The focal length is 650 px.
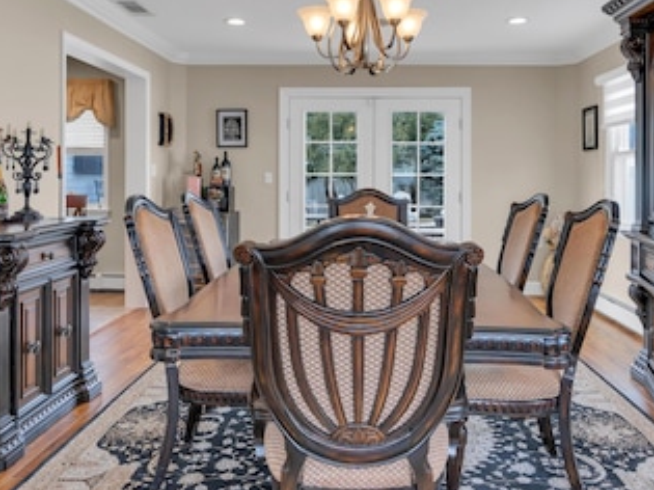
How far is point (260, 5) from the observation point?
444cm

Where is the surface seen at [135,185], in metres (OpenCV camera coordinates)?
(-1.59, -0.51, 5.51)

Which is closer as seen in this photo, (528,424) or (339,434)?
(339,434)

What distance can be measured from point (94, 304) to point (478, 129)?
400 centimetres

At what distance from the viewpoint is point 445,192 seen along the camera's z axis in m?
6.39

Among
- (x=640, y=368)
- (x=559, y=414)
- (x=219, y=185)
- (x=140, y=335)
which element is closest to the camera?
(x=559, y=414)

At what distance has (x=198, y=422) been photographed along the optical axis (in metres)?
3.12

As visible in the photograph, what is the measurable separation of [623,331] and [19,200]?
4257mm

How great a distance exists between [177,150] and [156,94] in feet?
2.13

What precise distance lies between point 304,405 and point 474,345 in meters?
0.60

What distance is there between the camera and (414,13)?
298 centimetres

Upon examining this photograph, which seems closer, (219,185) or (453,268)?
(453,268)

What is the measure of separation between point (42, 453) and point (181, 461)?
629mm

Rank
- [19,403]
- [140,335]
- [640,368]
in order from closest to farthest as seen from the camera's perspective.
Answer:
[19,403] → [640,368] → [140,335]

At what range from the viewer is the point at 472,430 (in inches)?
121

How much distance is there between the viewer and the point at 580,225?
244 centimetres

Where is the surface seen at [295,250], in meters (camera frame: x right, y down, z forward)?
(-0.07, 0.01, 1.42)

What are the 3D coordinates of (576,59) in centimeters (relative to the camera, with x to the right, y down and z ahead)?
(236, -176, 594)

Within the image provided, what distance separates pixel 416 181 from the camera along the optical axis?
6.43 m

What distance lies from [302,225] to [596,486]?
4.31m

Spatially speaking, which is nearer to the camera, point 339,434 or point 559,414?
point 339,434

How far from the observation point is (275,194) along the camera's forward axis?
255 inches

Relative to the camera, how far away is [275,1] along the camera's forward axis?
433 cm
